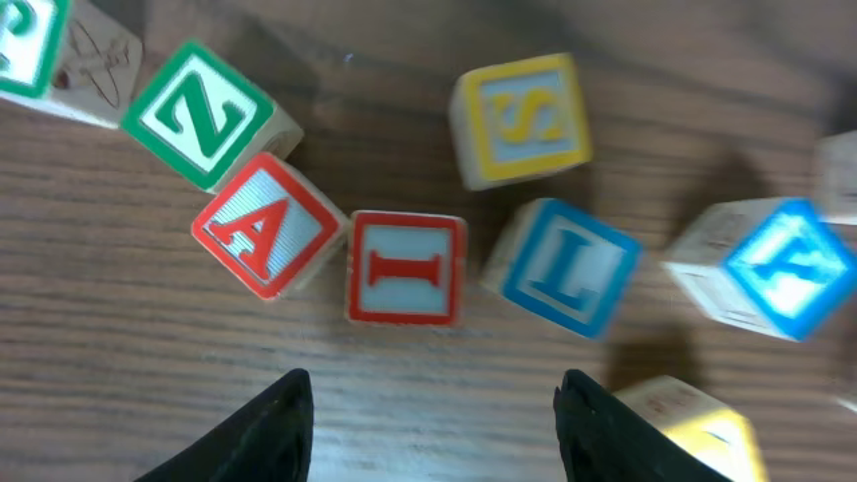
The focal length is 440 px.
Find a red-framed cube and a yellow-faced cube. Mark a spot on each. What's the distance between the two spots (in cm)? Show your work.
Red-framed cube: pixel (409, 247), depth ≈ 11.4 cm
Yellow-faced cube: pixel (691, 417), depth ≈ 12.2 cm
Gap across the image ≈ 9.3 cm
Depth gap = 12.2 − 11.4 = 0.8 cm
Distance = √(gap across the image² + depth gap²) = √(9.3² + 0.8²) = 9.3 cm
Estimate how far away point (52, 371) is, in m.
0.138
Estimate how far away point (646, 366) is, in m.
0.149
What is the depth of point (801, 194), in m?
0.152
